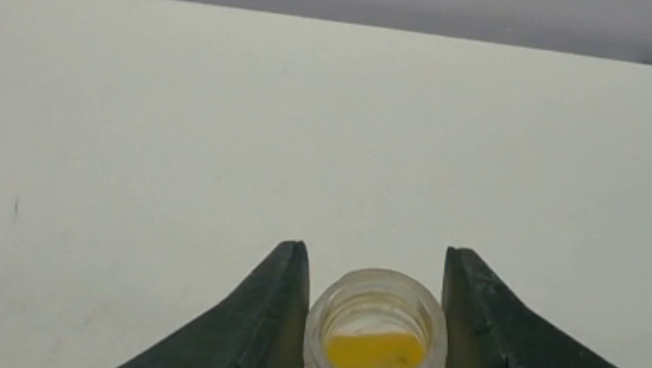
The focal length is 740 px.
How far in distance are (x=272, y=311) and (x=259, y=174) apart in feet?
1.071

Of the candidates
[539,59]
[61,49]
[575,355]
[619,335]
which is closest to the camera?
[575,355]

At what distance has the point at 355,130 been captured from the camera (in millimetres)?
448

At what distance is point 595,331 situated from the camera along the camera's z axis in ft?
1.174

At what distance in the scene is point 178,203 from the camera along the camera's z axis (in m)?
0.426

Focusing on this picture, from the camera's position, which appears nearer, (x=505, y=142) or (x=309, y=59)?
(x=505, y=142)

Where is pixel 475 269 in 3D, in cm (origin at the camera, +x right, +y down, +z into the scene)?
(2.7, 1.5, 12.8)

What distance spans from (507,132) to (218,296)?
195 millimetres

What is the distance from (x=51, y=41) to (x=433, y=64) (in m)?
0.260

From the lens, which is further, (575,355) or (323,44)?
(323,44)

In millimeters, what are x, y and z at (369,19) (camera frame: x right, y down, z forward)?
(31, -115, 511)

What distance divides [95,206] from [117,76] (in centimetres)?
10.4

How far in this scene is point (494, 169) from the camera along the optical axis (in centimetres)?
42.3

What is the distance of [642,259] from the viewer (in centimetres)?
38.0

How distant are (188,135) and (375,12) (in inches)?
6.14

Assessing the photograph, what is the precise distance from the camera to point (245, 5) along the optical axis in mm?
532

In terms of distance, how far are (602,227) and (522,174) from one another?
54 millimetres

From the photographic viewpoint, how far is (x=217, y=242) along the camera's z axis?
40.8cm

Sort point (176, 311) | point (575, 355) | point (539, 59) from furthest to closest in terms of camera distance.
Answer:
point (539, 59) → point (176, 311) → point (575, 355)

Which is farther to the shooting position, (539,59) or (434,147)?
(539,59)

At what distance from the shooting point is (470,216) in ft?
1.327

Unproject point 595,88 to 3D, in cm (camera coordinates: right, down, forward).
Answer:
(17.3, -6.1, 45.5)

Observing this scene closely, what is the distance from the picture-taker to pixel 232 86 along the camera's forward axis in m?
0.478
